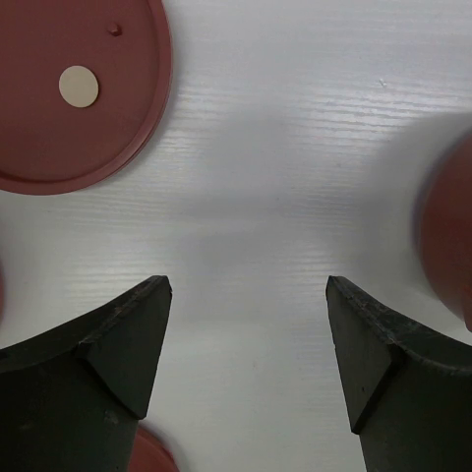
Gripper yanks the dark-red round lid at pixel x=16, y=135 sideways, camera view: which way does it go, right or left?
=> right
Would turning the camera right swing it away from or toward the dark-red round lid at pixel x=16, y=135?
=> away from
